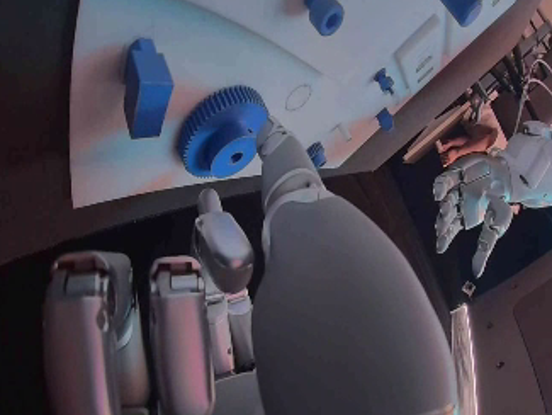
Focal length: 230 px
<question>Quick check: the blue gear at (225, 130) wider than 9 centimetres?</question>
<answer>No</answer>
